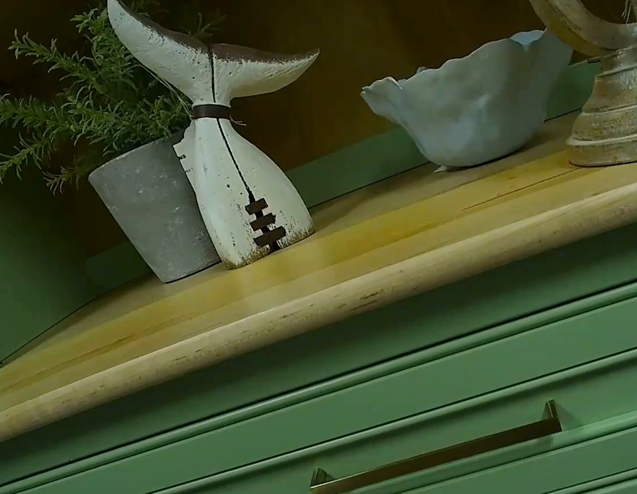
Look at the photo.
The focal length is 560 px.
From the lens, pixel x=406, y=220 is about 39 cm away.
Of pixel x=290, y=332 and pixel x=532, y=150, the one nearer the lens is pixel x=290, y=332.
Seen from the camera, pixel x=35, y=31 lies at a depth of 61 cm.
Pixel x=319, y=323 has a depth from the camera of 30 cm.
